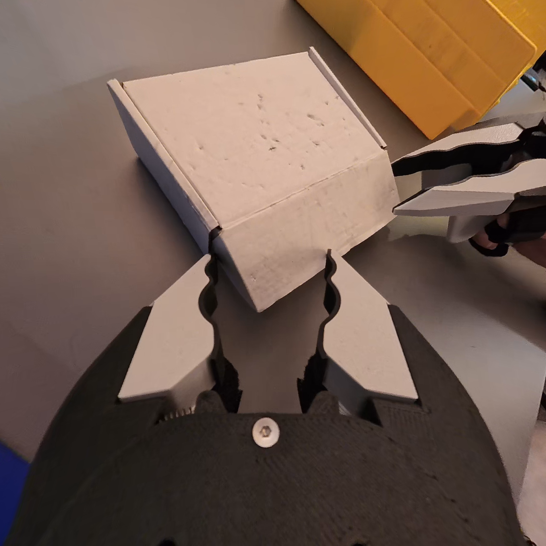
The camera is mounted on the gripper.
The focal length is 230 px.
As the crow flies, point (154, 13) to the white mailer box at (251, 142) is two hundred eighteen millimetres.
Of point (141, 524) and point (434, 380), the lower depth value goes to point (141, 524).
Of the white mailer box at (251, 142) and the yellow bin at (428, 59), the one in front from the camera's view is the white mailer box.
From where the picture was taken, point (385, 308) is about eighty-nine millimetres away.
The actual distance between point (385, 308) and the yellow bin at (428, 59) is close to three hundred seven millimetres.
Point (62, 43) appears at a camera distance of one hundred eighty-six millimetres.
